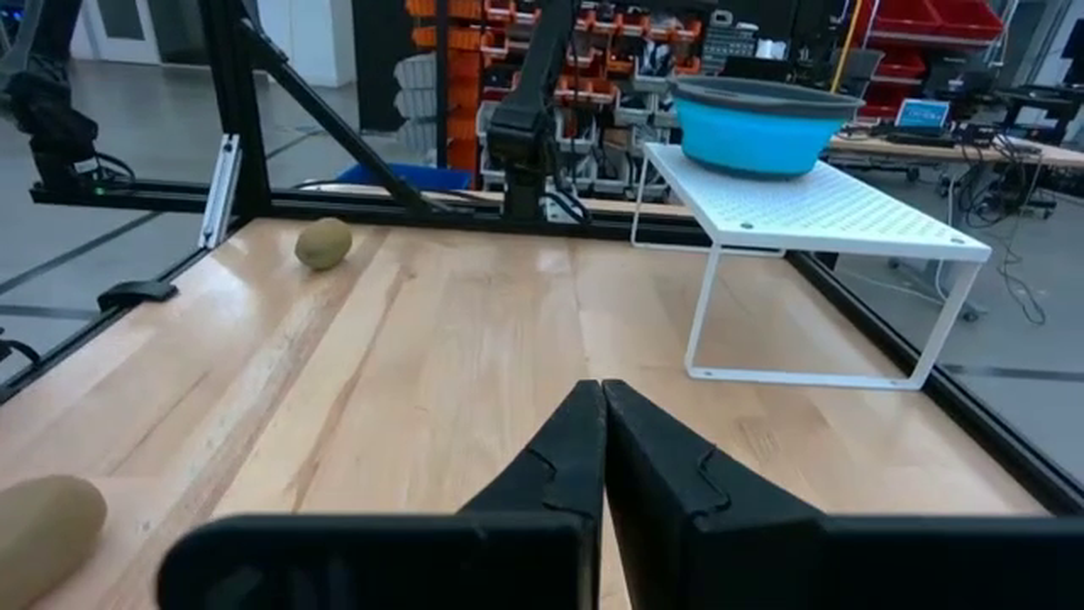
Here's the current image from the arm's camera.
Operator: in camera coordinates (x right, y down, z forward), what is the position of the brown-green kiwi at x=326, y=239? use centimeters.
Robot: (-23.9, -7.6, 59.6)
